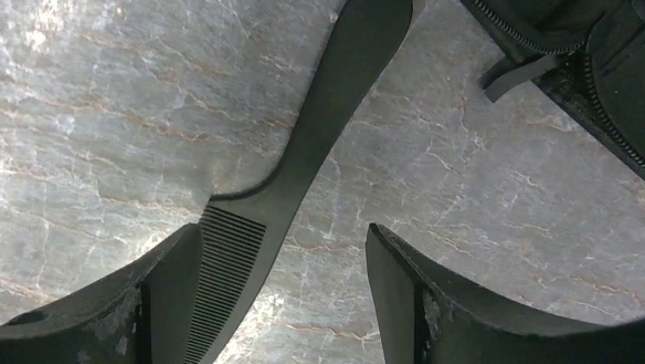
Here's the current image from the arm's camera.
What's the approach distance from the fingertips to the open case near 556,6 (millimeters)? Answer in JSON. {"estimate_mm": 35}
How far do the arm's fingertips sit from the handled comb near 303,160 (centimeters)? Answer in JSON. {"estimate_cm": 2.7}
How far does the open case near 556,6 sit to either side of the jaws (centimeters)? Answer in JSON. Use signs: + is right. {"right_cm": 7.9}
